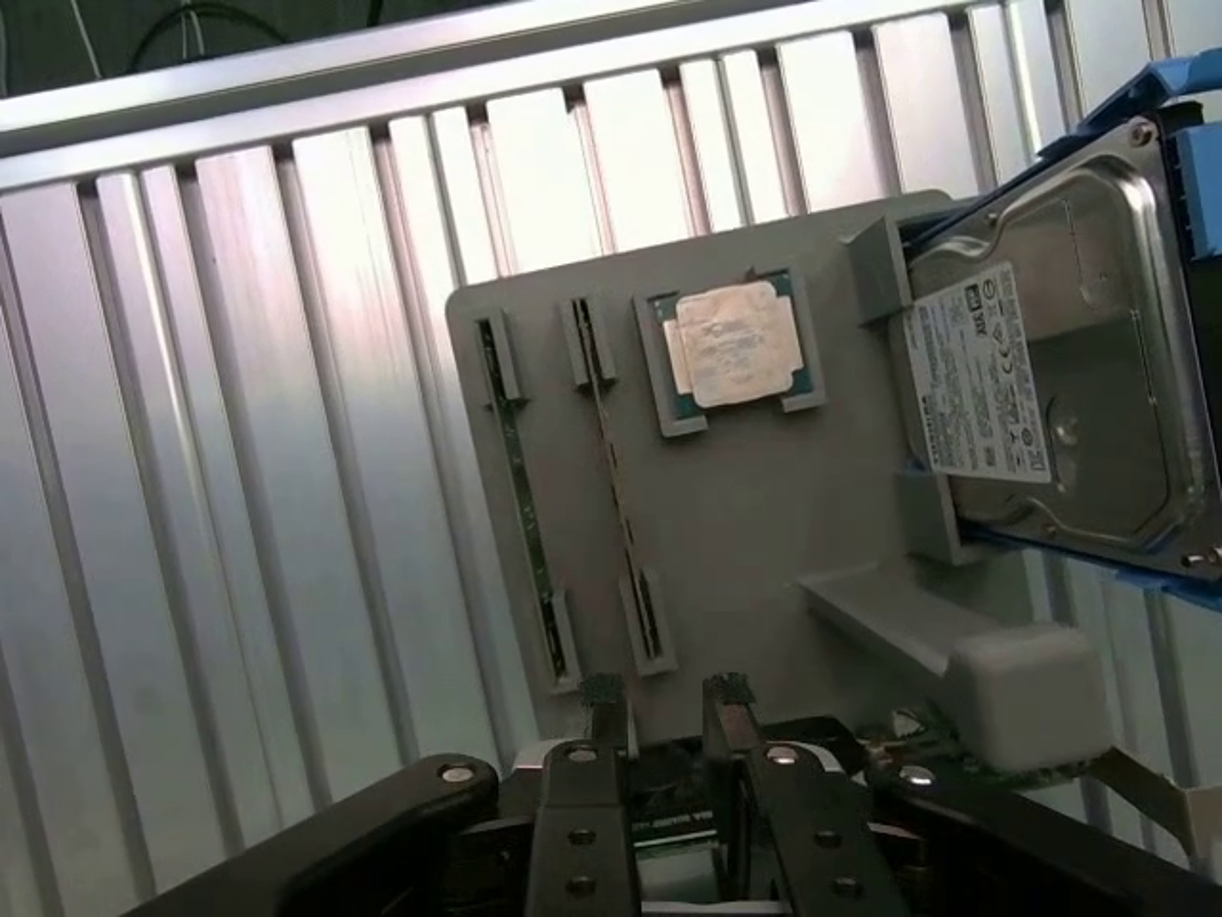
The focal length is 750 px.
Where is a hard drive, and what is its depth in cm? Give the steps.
Location: (1045, 352)
Endpoints: (1017, 185), (1077, 551)
Span in pixels = sqrt((1077 - 1017)**2 + (551 - 185)**2) = 371 px
True span ~ 10.0 cm
Depth = focal length * true span / span in pixels = 750 * 10.0 / 371 = 20.2 cm
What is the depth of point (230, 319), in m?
0.303
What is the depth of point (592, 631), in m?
0.298
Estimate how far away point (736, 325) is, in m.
0.284
